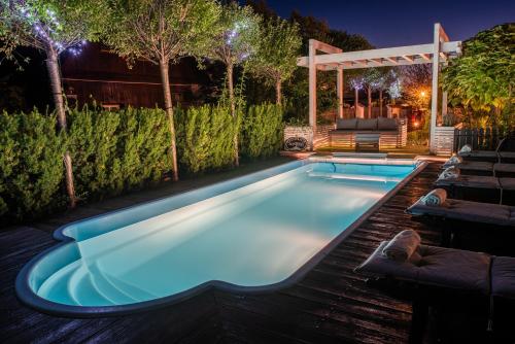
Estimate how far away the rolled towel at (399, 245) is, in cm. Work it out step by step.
Edges: (383, 248), (419, 248)
True span ≈ 28.4 cm
Span in pixels = 419 − 383 = 36 px
Focal length ≈ 380 px
Depth = focal length × true span ÷ span in pixels = 380 × 28.4 ÷ 36 = 299.8 cm
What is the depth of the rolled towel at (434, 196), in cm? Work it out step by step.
Edges: (422, 197), (447, 197)
True span ≈ 30.6 cm
Span in pixels = 447 − 422 = 25 px
Depth = focal length × true span ÷ span in pixels = 380 × 30.6 ÷ 25 = 465.1 cm
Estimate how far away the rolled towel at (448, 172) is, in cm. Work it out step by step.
Edges: (438, 175), (459, 173)
True span ≈ 36.0 cm
Span in pixels = √((459 − 438)² + (175 − 173)²) = 21 px
Depth = focal length × true span ÷ span in pixels = 380 × 36.0 ÷ 21 = 651.4 cm
